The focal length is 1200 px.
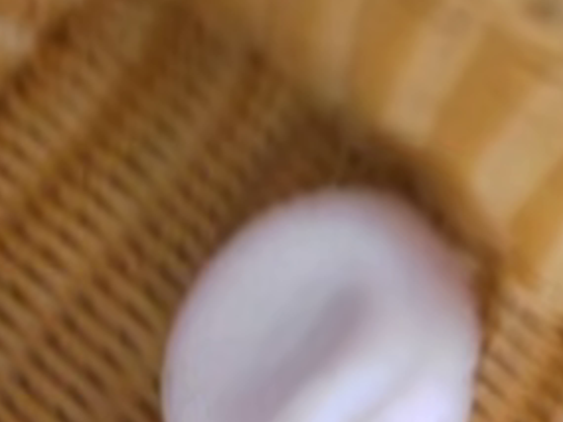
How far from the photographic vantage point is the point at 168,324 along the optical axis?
0.290m

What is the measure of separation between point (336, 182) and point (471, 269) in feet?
0.124

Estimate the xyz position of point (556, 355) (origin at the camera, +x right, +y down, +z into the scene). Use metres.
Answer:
(0.064, 0.034, 0.284)

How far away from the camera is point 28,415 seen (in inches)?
11.52

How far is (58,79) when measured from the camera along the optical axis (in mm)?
292

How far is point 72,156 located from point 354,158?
0.222ft

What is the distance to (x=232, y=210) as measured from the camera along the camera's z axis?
28.9cm

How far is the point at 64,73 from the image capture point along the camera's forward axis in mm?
291

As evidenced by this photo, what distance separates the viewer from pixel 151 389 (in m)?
0.291

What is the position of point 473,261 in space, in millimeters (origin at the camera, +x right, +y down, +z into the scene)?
(45, 12, 285)

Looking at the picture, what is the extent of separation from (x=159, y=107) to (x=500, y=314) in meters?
0.095

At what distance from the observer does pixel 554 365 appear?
0.284 metres

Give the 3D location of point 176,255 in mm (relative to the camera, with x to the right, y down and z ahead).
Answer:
(-25, 10, 290)

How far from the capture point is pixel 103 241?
29.1 cm

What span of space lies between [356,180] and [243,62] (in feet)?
0.129

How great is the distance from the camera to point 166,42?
29.0 centimetres
